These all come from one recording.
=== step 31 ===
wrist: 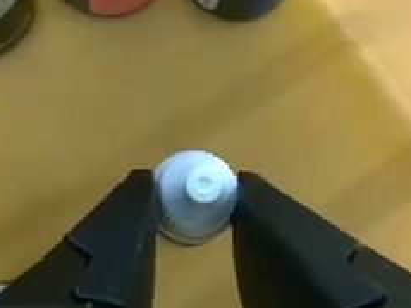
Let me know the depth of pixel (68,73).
Roughly 154mm.
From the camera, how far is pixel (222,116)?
That's 159mm.
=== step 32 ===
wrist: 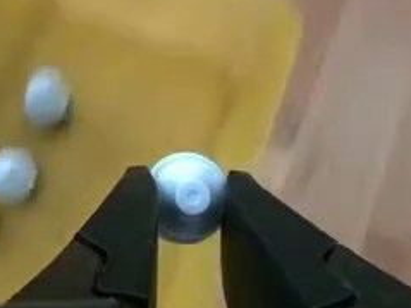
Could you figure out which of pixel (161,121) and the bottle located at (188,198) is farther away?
Pixel (161,121) is further away.
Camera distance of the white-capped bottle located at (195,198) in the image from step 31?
Depth: 104mm.
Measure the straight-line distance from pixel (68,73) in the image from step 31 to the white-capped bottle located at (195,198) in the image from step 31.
Close to 70mm.
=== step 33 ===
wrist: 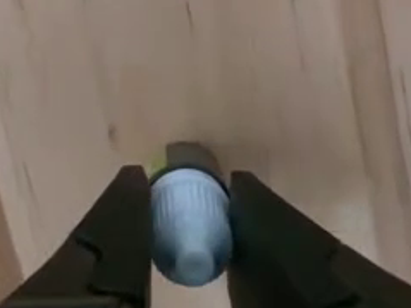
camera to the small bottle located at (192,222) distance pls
Depth: 93mm.
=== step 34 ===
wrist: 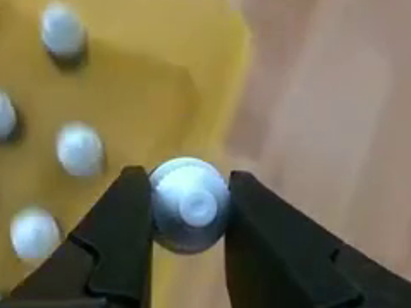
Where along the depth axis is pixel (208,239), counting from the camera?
It's roughly 101mm from the lens.
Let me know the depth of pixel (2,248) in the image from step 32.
Somewhere near 244mm.
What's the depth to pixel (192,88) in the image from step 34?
It's roughly 259mm from the lens.
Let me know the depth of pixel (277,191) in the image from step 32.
Approximately 268mm.
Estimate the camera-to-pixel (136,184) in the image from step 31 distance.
Roughly 99mm.
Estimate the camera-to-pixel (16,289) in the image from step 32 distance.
Depth: 242mm.
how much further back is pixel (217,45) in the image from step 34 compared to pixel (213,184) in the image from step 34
Pixel (217,45) in the image from step 34 sits 164mm further back.
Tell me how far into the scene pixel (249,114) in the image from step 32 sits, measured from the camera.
Somewhere near 273mm.
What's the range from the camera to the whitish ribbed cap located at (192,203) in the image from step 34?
Maybe 97mm.
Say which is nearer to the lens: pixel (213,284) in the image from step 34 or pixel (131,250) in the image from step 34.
Looks like pixel (131,250) in the image from step 34.
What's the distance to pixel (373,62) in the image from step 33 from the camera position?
It's 133mm away.
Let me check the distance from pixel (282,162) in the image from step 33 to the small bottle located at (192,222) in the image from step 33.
It's about 50mm.
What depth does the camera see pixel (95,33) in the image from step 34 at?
Roughly 257mm from the viewpoint.
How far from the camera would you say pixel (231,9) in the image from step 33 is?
About 127mm from the camera.
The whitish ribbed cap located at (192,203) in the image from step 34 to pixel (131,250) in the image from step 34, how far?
It comes to 24mm.
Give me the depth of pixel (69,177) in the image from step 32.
254mm.
